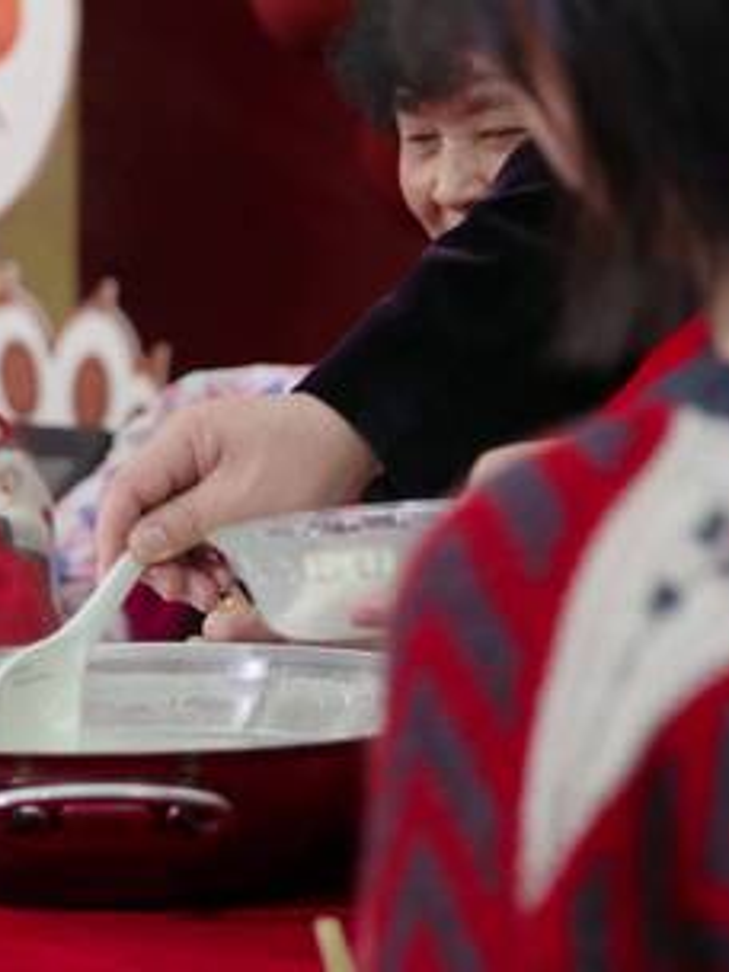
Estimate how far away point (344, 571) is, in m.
1.800
